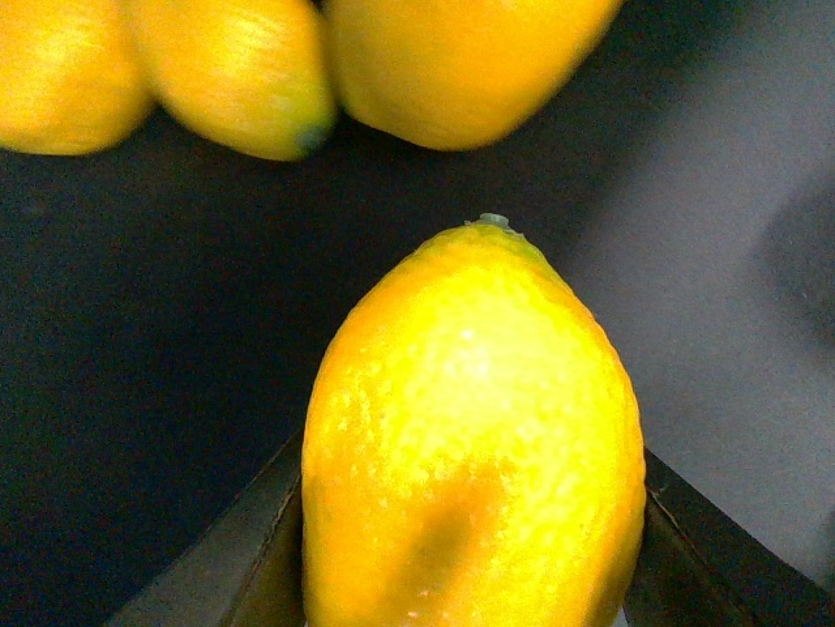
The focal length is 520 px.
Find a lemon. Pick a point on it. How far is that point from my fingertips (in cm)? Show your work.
Where the fingertips would meet: pixel (458, 436), depth ≈ 10.0 cm
Lemon: pixel (469, 444), depth ≈ 6.6 cm
Ahead = object depth - fingertip depth = 6.6 - 10.0 = -3.4 cm
Right of the fingertips ≈ -0.1 cm
Down from the fingertips ≈ -0.7 cm
Distance = sqrt(ahead^2 + right^2 + down^2) = sqrt((-3.4)^2 + (-0.1)^2 + (-0.7)^2) = 3.5 cm
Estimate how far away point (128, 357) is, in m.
0.207
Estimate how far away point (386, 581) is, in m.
0.067
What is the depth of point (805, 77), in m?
0.152
